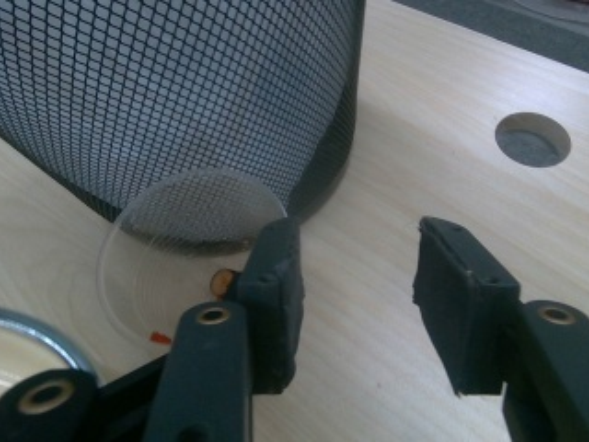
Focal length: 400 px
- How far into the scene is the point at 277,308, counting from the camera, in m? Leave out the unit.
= 0.074
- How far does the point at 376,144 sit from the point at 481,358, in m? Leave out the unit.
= 0.223
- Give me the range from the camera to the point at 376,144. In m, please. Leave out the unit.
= 0.278
